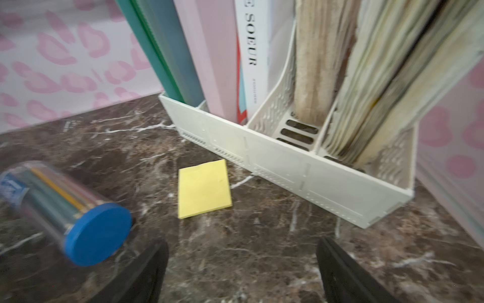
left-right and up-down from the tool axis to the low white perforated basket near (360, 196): Right 12.1 centimetres / down 2.6 centimetres
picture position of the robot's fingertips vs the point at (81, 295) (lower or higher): Higher
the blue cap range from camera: 20.0 centimetres
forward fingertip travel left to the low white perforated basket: 7.4 centimetres
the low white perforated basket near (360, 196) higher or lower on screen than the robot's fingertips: Higher
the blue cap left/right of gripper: Left
